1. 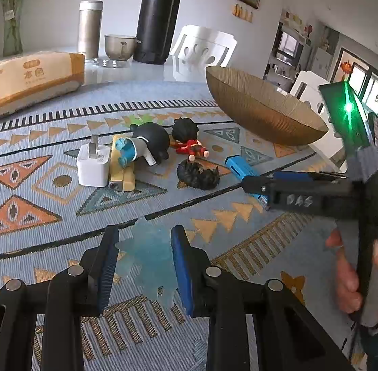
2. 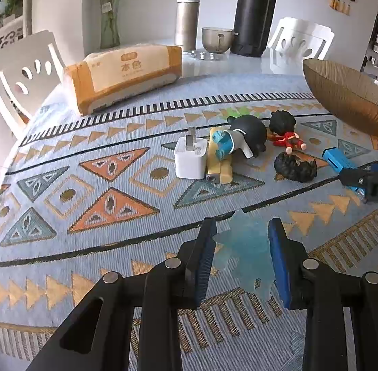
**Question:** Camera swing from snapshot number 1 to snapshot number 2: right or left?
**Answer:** left

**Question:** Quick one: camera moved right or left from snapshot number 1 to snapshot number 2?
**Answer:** left

